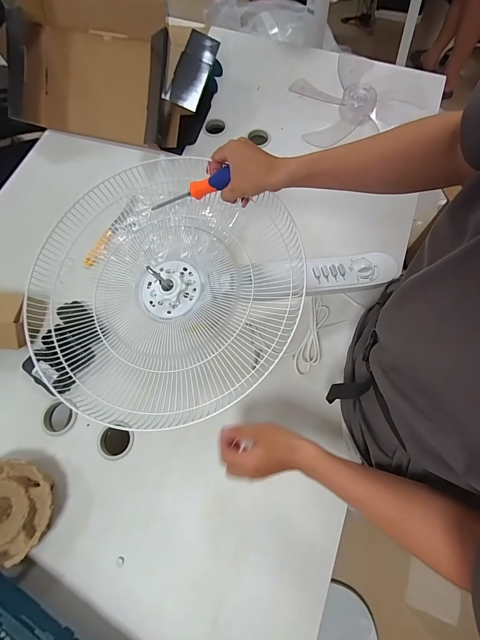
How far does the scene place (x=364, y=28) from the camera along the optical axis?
6.356 ft

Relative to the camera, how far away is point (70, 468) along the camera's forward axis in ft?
1.96

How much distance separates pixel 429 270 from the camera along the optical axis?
30.6cm

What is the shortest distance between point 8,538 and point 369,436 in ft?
1.95

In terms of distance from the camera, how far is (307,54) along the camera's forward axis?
85.6cm

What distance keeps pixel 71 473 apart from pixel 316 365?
50.3 cm

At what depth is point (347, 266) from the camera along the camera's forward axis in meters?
0.60

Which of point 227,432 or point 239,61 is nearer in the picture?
point 227,432

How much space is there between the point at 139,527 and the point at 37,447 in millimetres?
239

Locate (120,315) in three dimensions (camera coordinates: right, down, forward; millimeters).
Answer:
(-200, -7, 536)

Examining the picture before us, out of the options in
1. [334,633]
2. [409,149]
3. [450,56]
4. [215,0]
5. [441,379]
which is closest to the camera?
[441,379]

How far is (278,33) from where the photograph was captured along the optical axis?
51.96 inches

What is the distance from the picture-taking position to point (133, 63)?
77.5 centimetres

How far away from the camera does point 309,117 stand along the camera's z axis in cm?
81.9

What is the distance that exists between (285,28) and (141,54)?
37.89 inches

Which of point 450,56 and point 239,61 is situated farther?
point 450,56

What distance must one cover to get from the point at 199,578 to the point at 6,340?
1.806ft

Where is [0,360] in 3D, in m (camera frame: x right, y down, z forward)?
(-0.487, 0.083, 0.664)

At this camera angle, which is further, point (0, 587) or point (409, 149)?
point (0, 587)

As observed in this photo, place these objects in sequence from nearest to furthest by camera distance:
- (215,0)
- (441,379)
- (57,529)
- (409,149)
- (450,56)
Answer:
(441,379), (409,149), (57,529), (215,0), (450,56)

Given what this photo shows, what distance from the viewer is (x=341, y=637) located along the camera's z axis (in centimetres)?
102.1

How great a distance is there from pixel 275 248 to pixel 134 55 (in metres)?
0.60

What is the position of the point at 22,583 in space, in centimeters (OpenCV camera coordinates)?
(-33.5, 40.9, 50.6)
